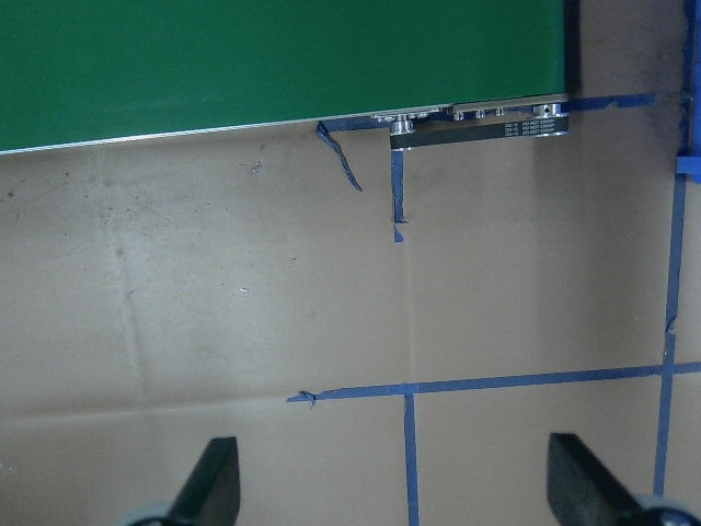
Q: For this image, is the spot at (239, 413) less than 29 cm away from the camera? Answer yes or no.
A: No
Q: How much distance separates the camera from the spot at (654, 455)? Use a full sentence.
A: Measured from the camera, the spot at (654, 455) is 48.6 cm away.
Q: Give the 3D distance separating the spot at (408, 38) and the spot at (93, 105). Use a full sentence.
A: The spot at (408, 38) and the spot at (93, 105) sit about 21.9 cm from each other.
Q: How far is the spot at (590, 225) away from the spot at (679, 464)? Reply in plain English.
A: Straight-line distance, the spot at (590, 225) to the spot at (679, 464): 25.7 cm.
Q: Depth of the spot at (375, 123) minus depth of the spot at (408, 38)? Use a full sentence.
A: In this image, the spot at (375, 123) is behind the spot at (408, 38) by roughly 8.0 cm.
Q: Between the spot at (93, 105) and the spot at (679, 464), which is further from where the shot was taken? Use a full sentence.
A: Of the pair the spot at (679, 464) and the spot at (93, 105), the one farther out is the spot at (679, 464).
